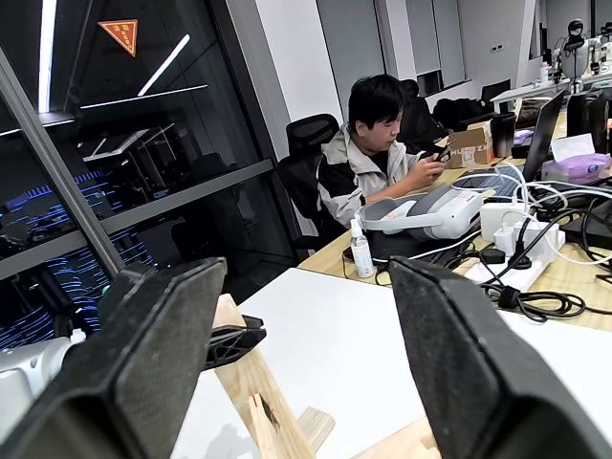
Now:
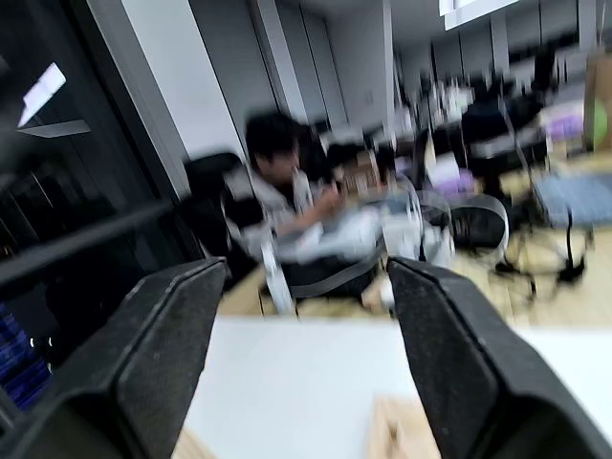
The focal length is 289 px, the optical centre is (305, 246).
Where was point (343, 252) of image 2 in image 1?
[431, 226]
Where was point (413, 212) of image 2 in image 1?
[519, 193]
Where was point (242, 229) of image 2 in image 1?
[332, 193]
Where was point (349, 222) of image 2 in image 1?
[443, 196]
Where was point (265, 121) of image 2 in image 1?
[370, 87]
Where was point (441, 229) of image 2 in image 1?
[551, 214]
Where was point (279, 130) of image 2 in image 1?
[382, 93]
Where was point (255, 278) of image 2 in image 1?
[342, 241]
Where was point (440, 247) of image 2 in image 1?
[543, 235]
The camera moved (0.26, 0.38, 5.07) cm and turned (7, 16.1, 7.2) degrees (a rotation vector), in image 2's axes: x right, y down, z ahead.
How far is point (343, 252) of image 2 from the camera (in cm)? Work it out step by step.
Match in image 1: (431, 226)
Lens distortion: small
With the camera's turn undone = (431, 226) rotated by (-7, -16.1, -7.2) degrees = (342, 252)
Disparity in x = 342 - 343 = -1 px, too small to triangulate
Depth ≈ 64.3 cm
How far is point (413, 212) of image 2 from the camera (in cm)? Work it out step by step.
Match in image 1: (519, 193)
Lens distortion: small
With the camera's turn undone = (519, 193) rotated by (-7, -16.1, -7.2) degrees = (406, 216)
Disparity in x = 406 - 413 = -7 px, too small to triangulate
Depth ≈ 60.9 cm
